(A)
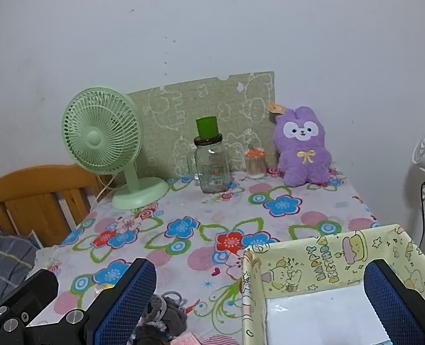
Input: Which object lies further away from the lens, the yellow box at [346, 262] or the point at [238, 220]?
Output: The point at [238, 220].
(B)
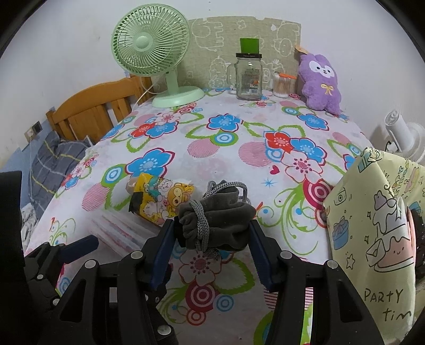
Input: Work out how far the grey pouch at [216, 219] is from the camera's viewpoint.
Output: ~11.0 centimetres.
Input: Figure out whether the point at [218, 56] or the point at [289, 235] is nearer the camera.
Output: The point at [289, 235].
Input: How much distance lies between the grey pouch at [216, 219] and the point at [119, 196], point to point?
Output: ~17.1 centimetres.
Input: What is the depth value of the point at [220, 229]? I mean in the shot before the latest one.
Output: ~50.3 centimetres.
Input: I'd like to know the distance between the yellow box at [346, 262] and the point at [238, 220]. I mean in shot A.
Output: ~27.5 centimetres.
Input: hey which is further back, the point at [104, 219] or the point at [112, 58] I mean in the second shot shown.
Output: The point at [112, 58].
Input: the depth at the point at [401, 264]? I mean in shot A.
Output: ~22.9 centimetres.
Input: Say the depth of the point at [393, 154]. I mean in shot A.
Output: ~69.3 centimetres.
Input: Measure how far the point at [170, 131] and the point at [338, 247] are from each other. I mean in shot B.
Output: ~34.0 centimetres.
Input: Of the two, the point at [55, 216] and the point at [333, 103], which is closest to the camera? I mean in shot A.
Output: The point at [333, 103].
